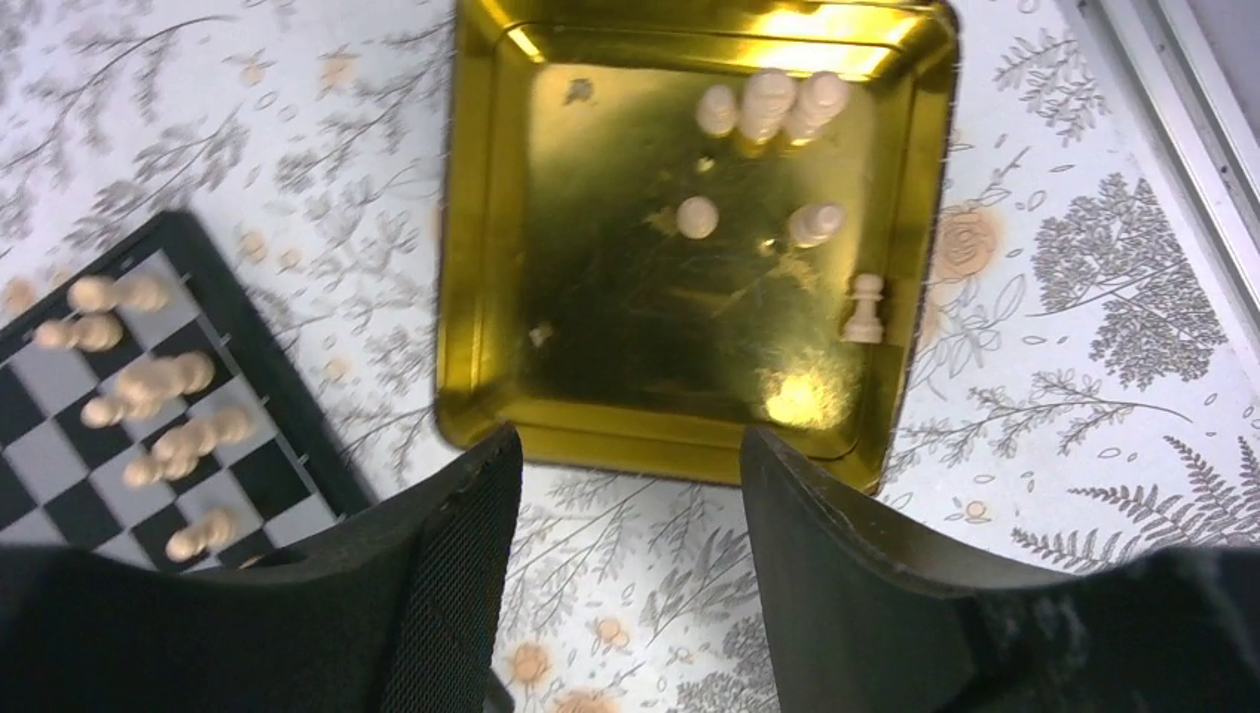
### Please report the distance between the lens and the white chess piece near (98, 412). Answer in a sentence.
That's 26.6 centimeters.

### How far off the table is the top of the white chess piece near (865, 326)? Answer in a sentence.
It reaches 1.9 centimeters.

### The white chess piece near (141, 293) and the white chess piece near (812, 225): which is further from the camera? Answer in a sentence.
The white chess piece near (141, 293) is the more distant one.

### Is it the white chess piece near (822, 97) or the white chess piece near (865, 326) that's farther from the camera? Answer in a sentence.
The white chess piece near (865, 326) is the farther one.

